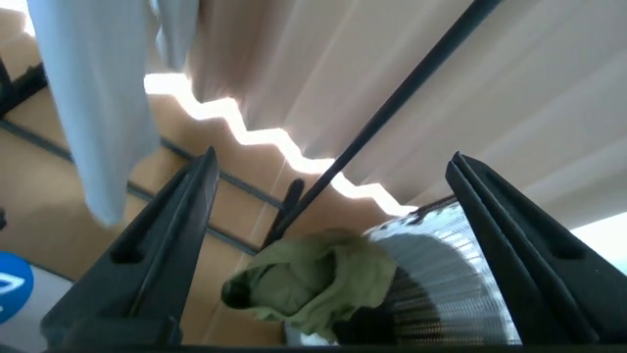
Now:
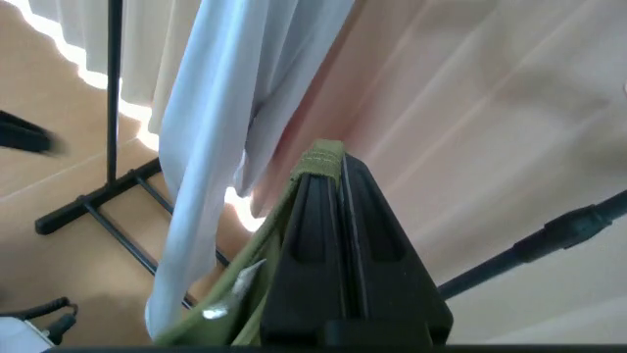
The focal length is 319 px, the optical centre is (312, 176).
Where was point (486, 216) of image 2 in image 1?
[444, 26]
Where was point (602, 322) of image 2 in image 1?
[555, 121]
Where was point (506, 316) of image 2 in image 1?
[468, 143]
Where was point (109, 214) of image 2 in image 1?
[20, 119]
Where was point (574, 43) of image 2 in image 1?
out of view
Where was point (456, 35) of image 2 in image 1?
out of view
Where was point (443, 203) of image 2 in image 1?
[397, 20]
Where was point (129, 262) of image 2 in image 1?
[67, 167]
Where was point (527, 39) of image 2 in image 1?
out of view
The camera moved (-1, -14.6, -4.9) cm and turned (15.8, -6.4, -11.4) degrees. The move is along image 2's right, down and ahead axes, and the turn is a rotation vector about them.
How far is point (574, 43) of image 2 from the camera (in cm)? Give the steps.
Match in image 1: out of view, so can't triangulate
Depth ≈ 43.6 cm
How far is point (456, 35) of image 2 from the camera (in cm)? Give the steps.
Match in image 1: out of view, so can't triangulate
Depth ≈ 49.1 cm
